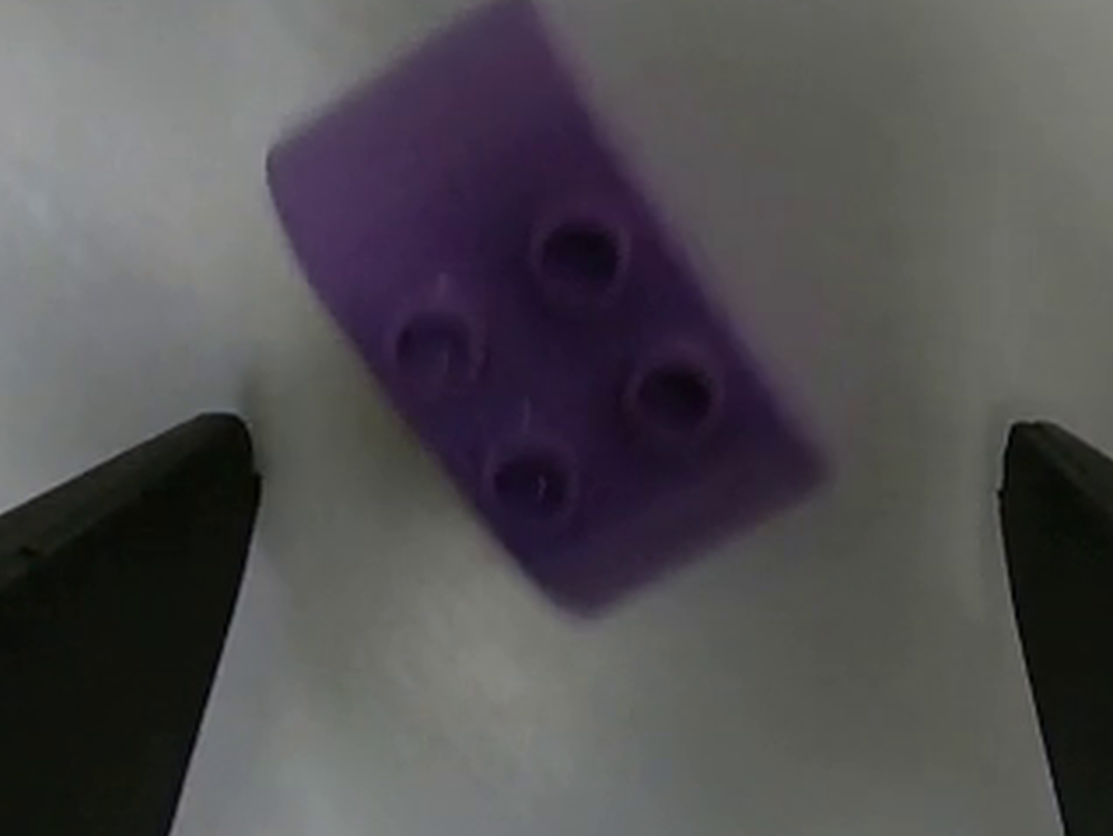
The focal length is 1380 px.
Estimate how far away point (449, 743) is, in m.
0.162
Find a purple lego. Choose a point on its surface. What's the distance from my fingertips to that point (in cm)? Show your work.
Where the fingertips would meet: at (621, 450), depth ≈ 14.9 cm
Purple lego: at (544, 337), depth ≈ 12.9 cm
Ahead = object depth - fingertip depth = 12.9 - 14.9 = -2.0 cm
Right of the fingertips ≈ -0.6 cm
Down from the fingertips ≈ -1.3 cm
Distance = √(ahead² + right² + down²) = √((-2.0)² + (-0.6)² + (-1.3)²) = 2.5 cm
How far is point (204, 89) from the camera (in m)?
0.141
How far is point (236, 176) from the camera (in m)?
0.144
